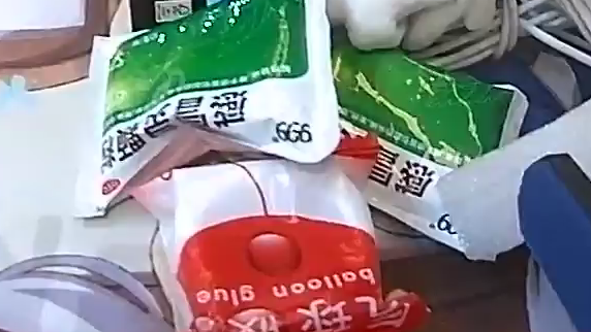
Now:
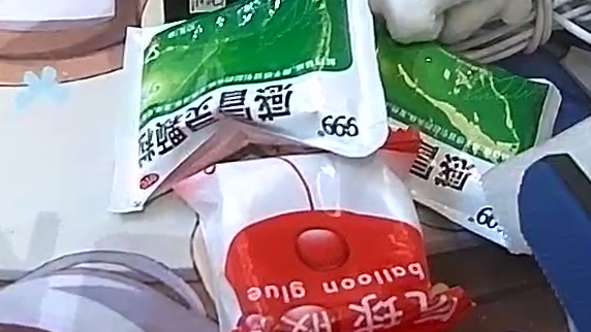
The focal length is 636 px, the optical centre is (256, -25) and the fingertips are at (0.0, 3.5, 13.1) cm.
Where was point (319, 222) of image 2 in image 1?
[272, 227]
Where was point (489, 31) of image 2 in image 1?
[452, 37]
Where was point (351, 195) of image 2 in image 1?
[306, 200]
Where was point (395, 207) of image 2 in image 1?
[349, 213]
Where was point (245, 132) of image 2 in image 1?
[203, 138]
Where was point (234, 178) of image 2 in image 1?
[190, 184]
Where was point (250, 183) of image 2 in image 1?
[206, 188]
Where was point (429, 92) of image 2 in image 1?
[390, 99]
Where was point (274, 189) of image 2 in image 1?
[228, 194]
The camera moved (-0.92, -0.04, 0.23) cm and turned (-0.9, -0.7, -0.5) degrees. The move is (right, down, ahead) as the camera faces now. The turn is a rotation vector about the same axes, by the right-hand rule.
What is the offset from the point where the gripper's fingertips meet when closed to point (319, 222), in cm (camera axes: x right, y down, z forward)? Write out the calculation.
In image 1: (272, 227)
Lens distortion: too large to triangulate
Depth by eye ≈ 13.2 cm
Right of the camera ≈ 1.4 cm
Down from the camera ≈ 5.4 cm
Offset = (right, down, depth) - fingertips = (1.4, 5.4, 13.2) - (0.0, 3.5, 13.1) = (1.4, 1.9, 0.1) cm
Between the fingers? no
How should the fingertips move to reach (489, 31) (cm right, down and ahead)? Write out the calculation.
In image 1: (452, 37)
Lens distortion: too large to triangulate
Depth by eye ≈ 19.5 cm
Right of the camera ≈ 7.5 cm
Down from the camera ≈ 1.8 cm
Offset = (right, down, depth) - fingertips = (7.5, 1.8, 19.5) - (0.0, 3.5, 13.1) = (7.5, -1.7, 6.4) cm
Between the fingers? no
